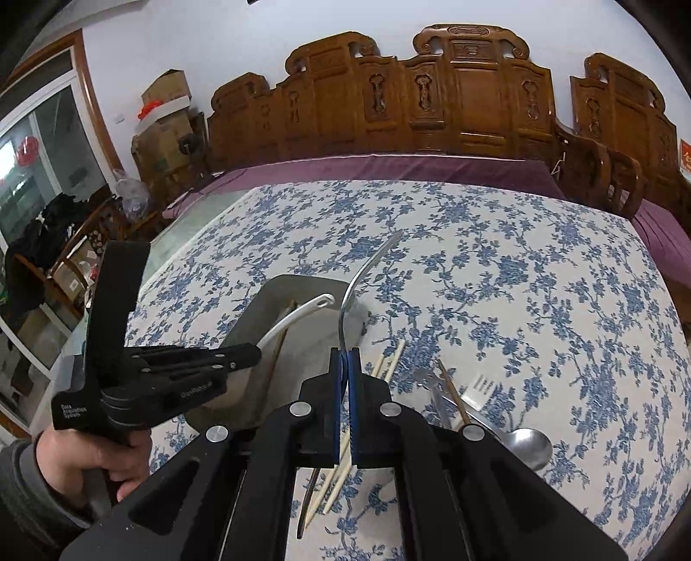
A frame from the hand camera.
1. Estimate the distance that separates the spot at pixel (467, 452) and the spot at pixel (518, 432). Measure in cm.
around 19.3 centimeters
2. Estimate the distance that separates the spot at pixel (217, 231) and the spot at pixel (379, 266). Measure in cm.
around 45.1 centimeters
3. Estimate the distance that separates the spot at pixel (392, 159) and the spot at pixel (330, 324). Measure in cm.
around 95.5 centimeters
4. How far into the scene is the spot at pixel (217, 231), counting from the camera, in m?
around 0.608 meters
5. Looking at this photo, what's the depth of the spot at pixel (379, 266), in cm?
around 38.2 centimeters
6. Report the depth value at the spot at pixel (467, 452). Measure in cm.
around 5.8 centimeters
